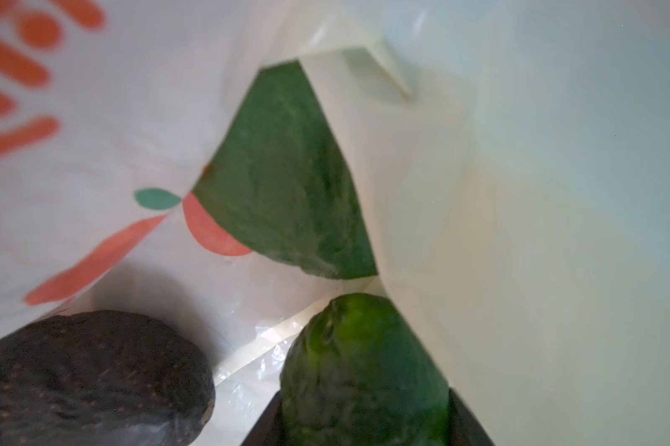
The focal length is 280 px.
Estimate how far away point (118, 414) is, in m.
0.100
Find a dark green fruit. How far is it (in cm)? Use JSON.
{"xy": [363, 384], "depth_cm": 7.0}
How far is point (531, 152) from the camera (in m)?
0.110
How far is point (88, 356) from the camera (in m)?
0.104
